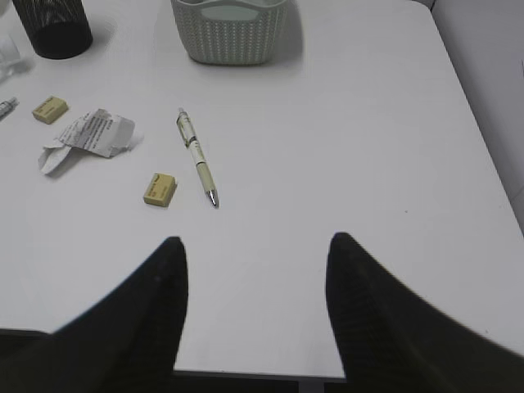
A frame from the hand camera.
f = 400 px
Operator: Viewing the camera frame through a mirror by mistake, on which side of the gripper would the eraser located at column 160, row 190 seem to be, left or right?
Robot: Right
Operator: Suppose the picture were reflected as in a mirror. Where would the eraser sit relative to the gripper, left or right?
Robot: Right
